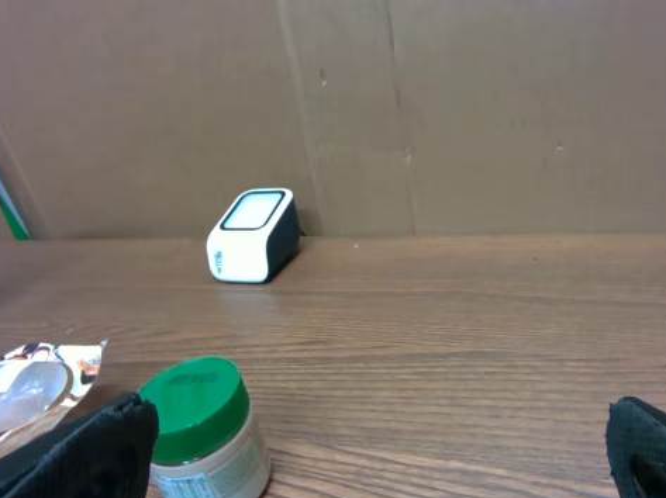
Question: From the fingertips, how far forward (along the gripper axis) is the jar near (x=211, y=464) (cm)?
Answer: 11.3

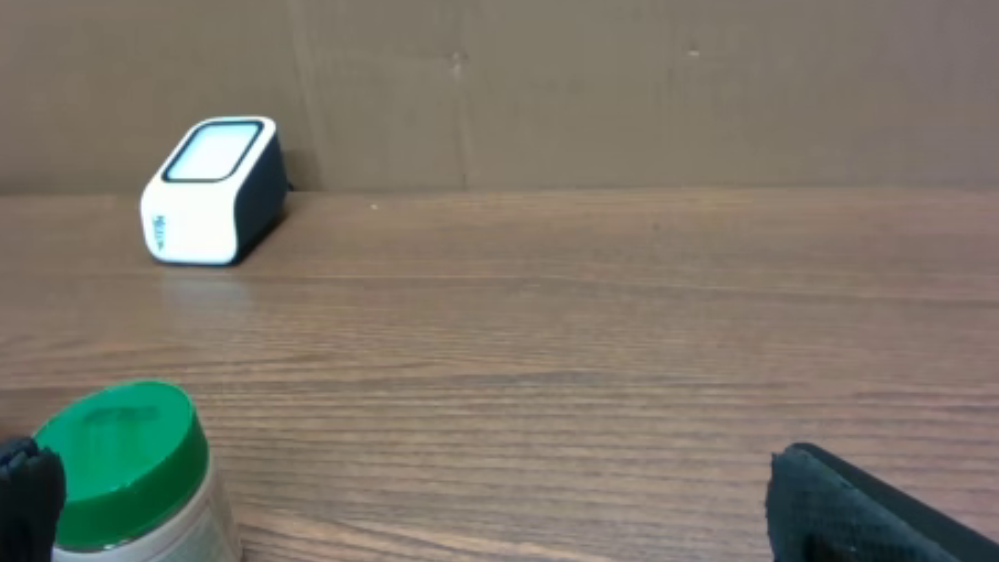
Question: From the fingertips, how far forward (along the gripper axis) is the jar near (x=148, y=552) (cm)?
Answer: 11.3

